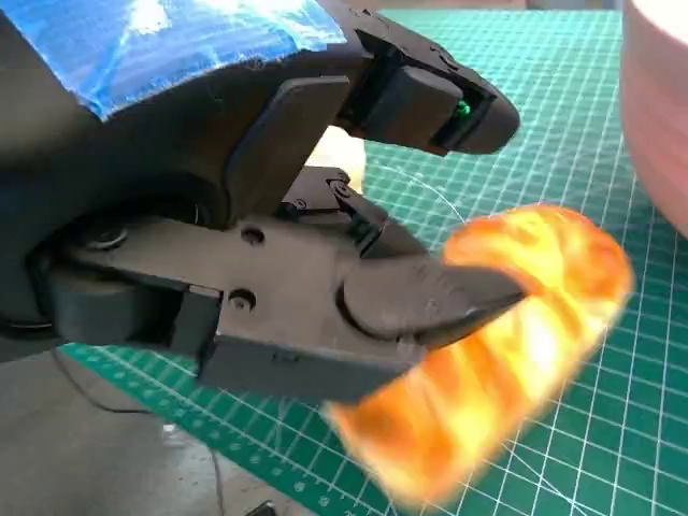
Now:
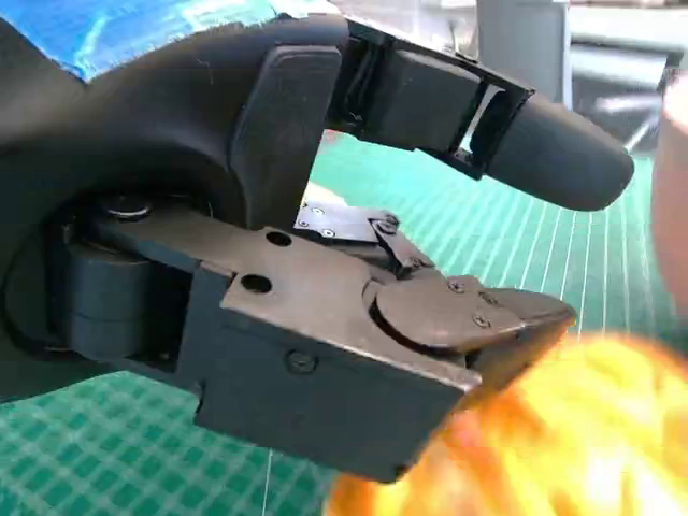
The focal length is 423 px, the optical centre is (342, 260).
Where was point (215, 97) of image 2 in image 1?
on the gripper
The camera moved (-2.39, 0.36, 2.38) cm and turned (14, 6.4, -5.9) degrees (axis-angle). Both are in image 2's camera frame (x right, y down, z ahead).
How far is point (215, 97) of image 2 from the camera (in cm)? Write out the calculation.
Same point in image 1: it moves with the camera, so can't triangulate
Estimated depth ≈ 5.9 cm
